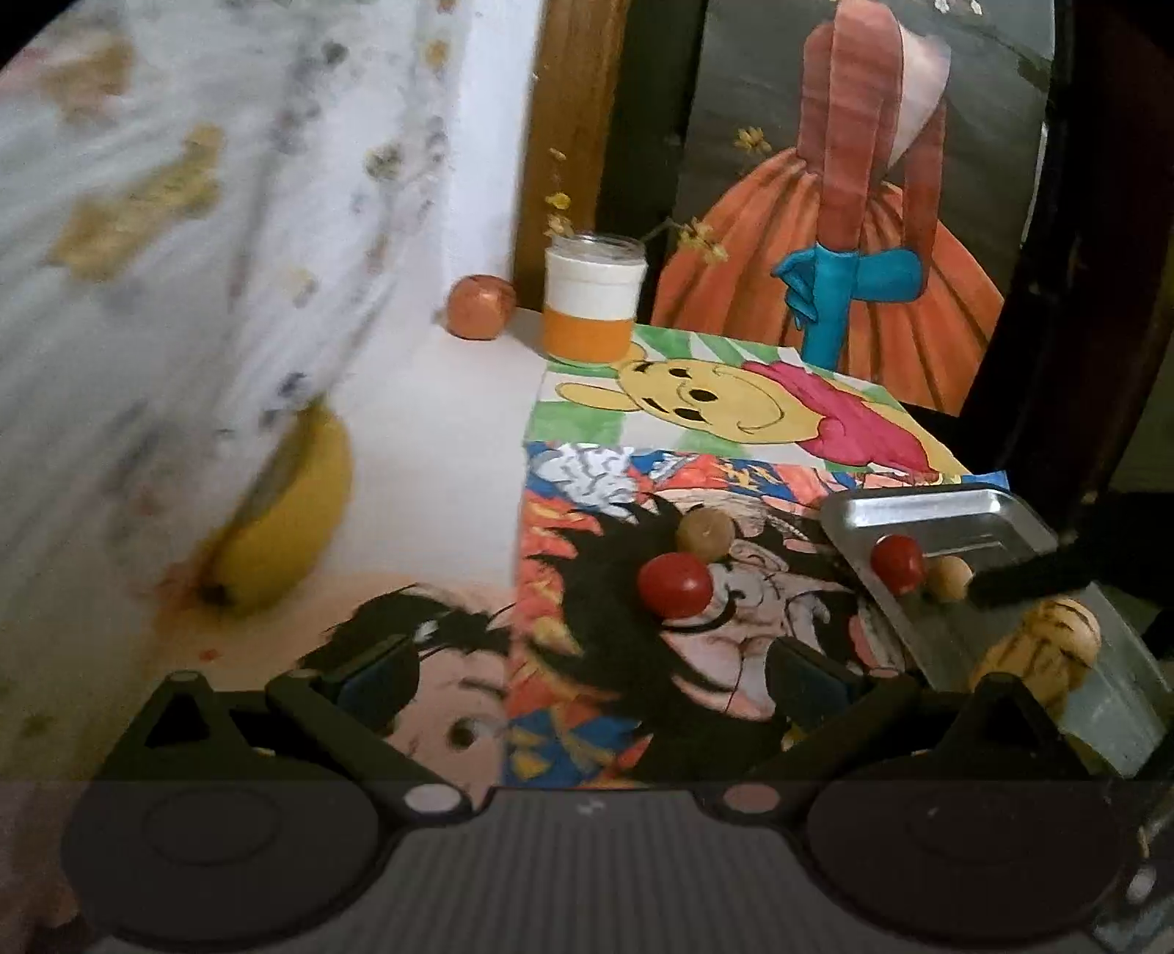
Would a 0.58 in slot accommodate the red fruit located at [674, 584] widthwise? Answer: no
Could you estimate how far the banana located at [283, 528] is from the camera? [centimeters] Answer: approximately 20.0 cm
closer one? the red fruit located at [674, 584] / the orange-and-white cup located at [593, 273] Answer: the red fruit
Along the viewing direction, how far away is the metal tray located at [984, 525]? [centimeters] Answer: approximately 31.7 cm
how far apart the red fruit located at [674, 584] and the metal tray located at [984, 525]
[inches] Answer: approximately 10.5 in
